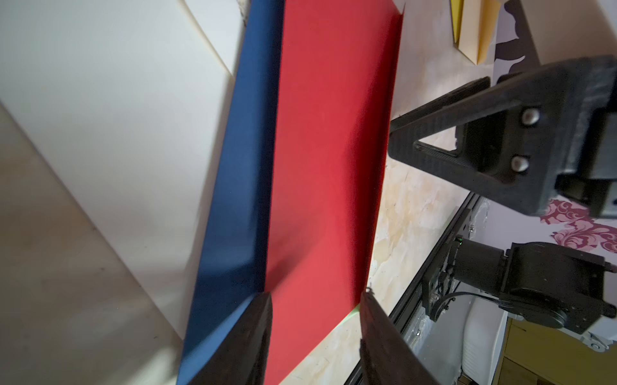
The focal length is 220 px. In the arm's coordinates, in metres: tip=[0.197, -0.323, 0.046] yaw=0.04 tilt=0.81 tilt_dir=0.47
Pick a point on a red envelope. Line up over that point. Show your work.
Red envelope: pixel (341, 38)
Going straight down, the gripper lands at: (273, 277)
Gap right in the picture ≈ 0.044 m
Gap up in the picture ≈ 0.121 m
Picture right, in the arm's axes = (cos(yaw), sin(yaw)) = (cos(0.04), sin(0.04)) = (0.999, 0.040)
Picture up, in the arm's axes = (-sin(yaw), cos(yaw)) = (-0.040, 0.999)
Move = gap right · picture right + gap up · picture up = 0.044 · (0.999, 0.040) + 0.121 · (-0.040, 0.999) = (0.039, 0.123) m
Goal = tip + move = (0.197, -0.323) + (0.039, 0.123) = (0.236, -0.200) m
Length of the move = √(0.039² + 0.123²) = 0.129 m
Lined up already (within 0.02 m)? 0.129 ≥ 0.02, so no
